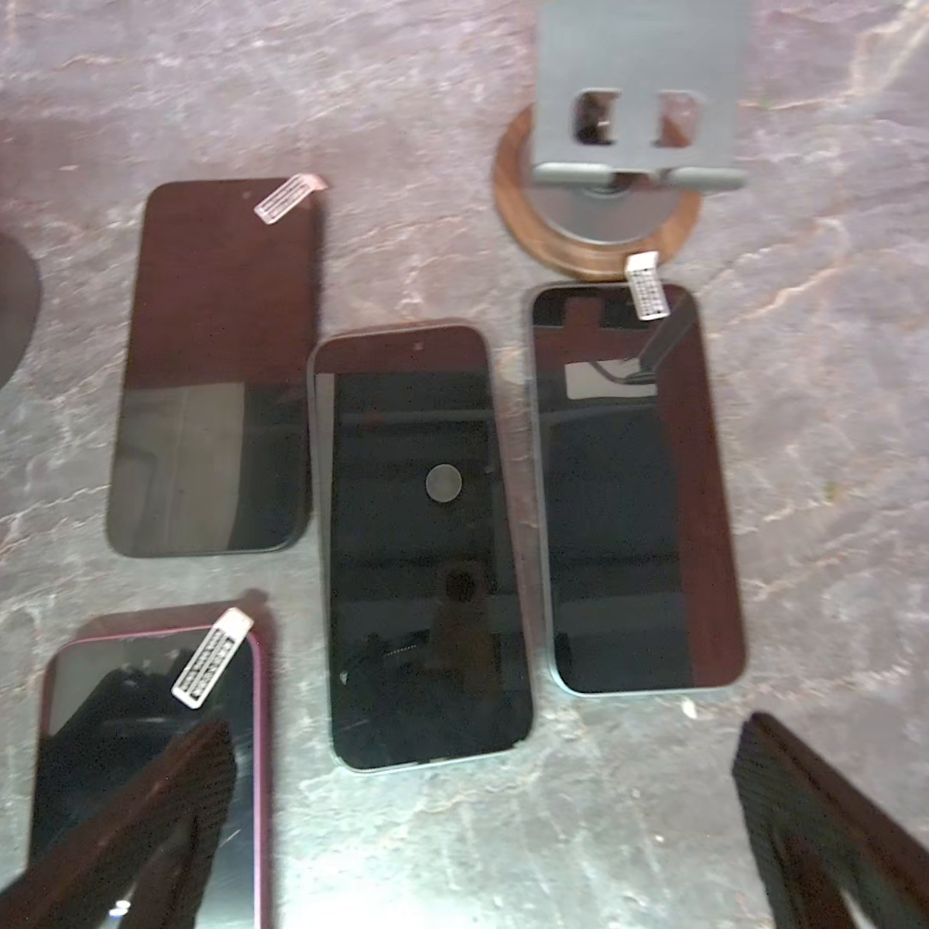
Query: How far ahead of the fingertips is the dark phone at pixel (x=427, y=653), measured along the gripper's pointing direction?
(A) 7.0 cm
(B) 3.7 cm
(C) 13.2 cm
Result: A
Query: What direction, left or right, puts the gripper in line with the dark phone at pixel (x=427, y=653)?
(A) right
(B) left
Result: B
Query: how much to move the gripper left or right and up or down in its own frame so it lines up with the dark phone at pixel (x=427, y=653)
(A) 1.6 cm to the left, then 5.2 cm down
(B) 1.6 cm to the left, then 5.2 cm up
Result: A
